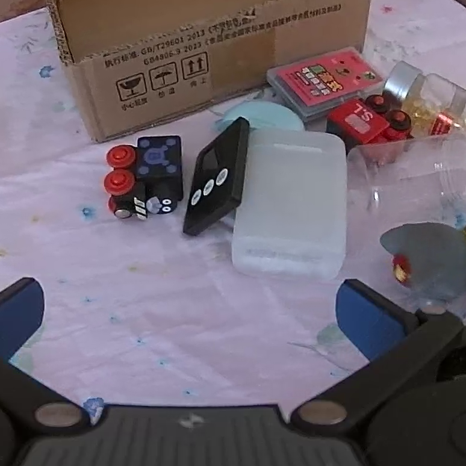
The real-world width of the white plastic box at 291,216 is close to 6.0 cm.
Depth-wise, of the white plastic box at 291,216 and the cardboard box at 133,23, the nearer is the white plastic box.
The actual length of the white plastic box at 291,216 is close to 8.7 cm.
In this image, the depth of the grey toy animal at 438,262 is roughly 20.9 cm.
